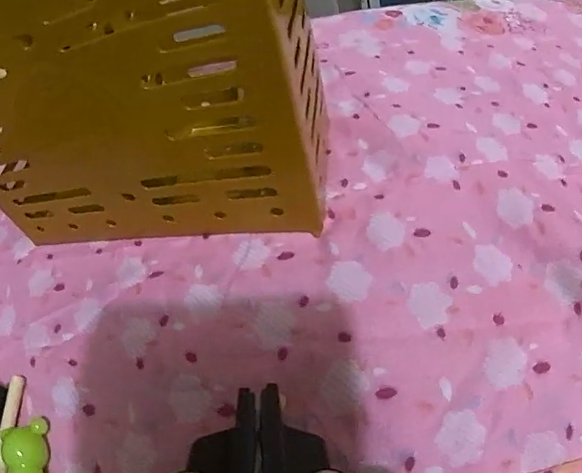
Camera-to-pixel column 284, row 110 range?
Looking through the camera, pixel column 284, row 110 is about 12.4 cm away.
How much is the distance from pixel column 95, row 124 to pixel column 284, row 110?
The Euclidean distance from pixel column 95, row 124 to pixel column 284, row 110 measures 6.3 cm.
Estimate, in the real 3D scene, the distance from pixel column 476, row 93 to pixel column 37, row 208.
The distance from pixel column 476, row 93 to pixel column 37, row 208 is 22.0 cm.
